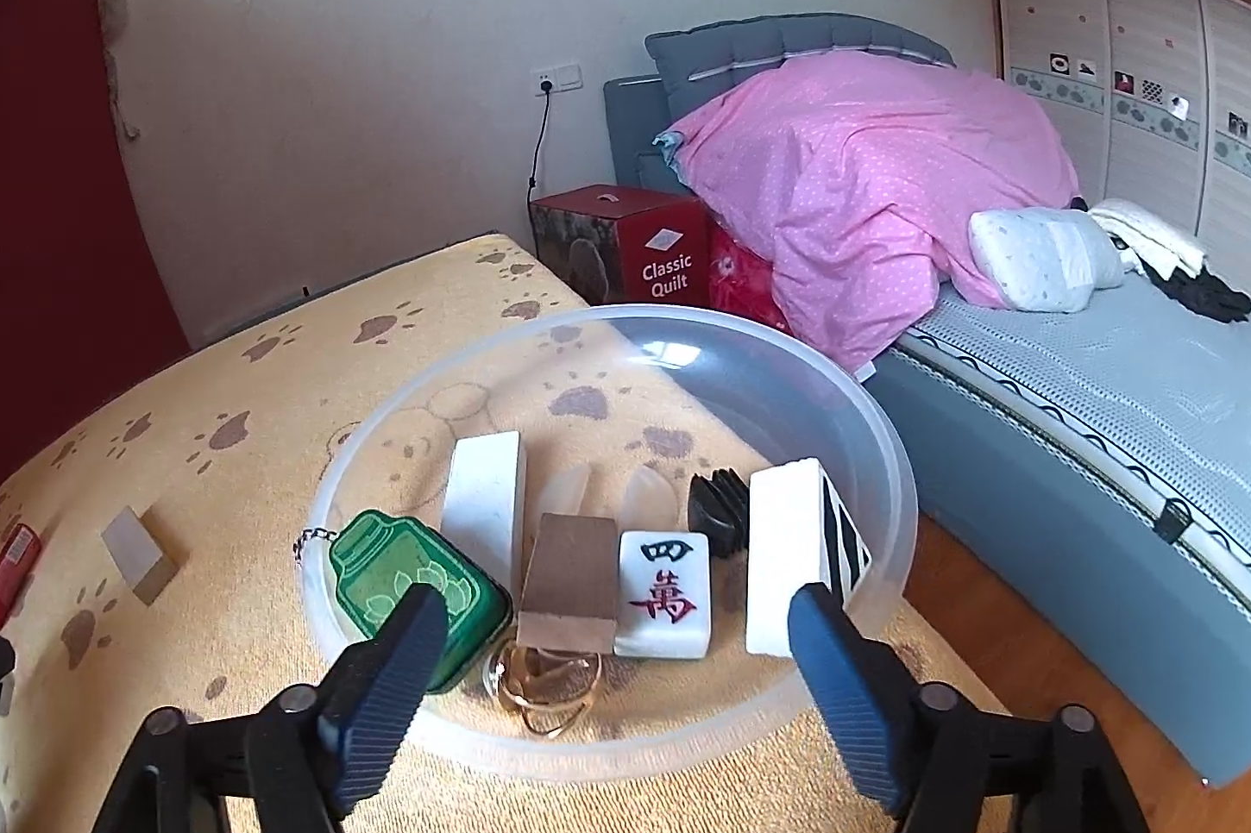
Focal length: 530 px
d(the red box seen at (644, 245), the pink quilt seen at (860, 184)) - 58 centimeters
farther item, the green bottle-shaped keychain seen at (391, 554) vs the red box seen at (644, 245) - The red box
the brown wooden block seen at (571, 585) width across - 3 centimeters
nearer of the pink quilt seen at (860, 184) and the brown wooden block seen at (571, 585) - The brown wooden block
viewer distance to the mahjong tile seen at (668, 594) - 16 centimeters
